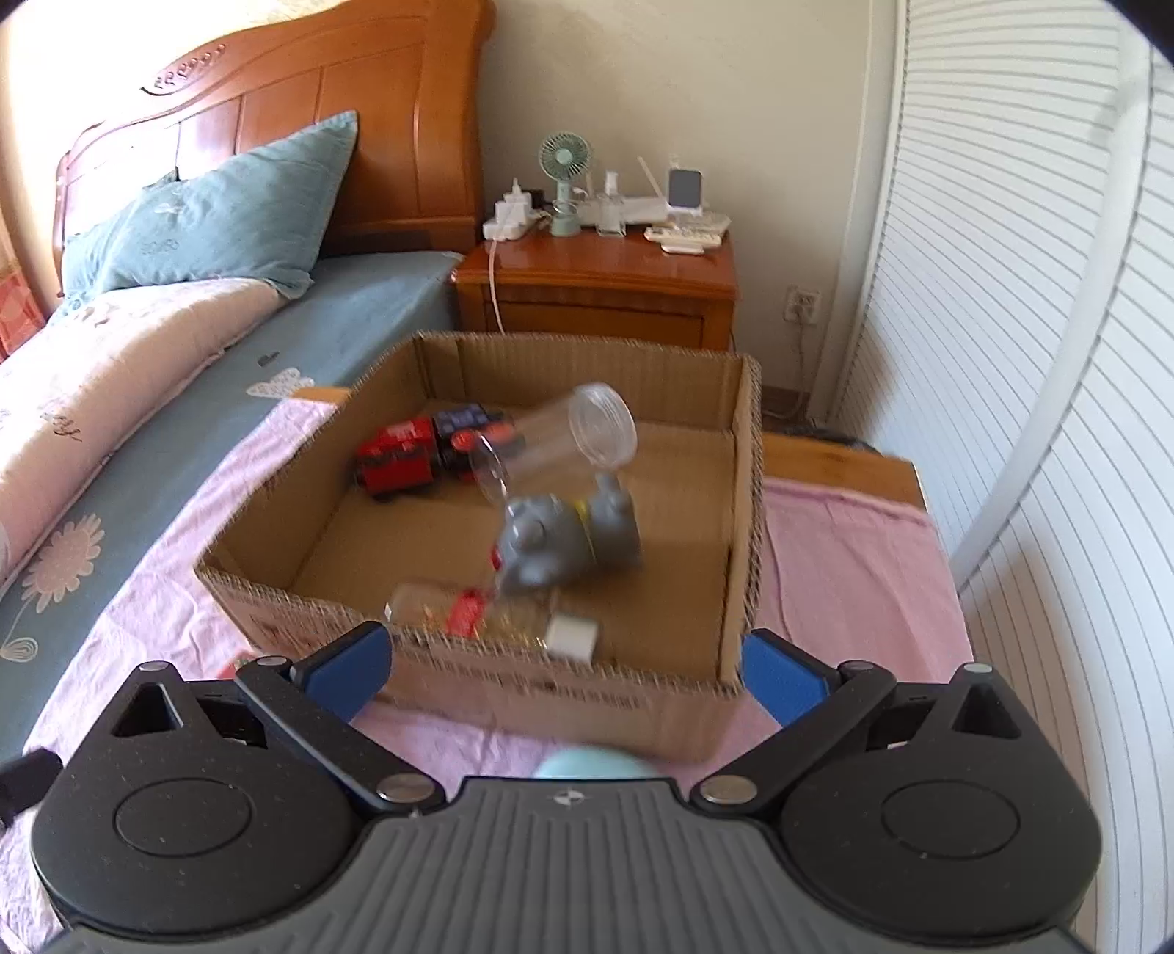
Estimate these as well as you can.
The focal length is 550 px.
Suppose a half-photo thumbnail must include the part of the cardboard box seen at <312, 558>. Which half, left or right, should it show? left
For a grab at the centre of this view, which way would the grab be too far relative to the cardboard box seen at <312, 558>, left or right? right
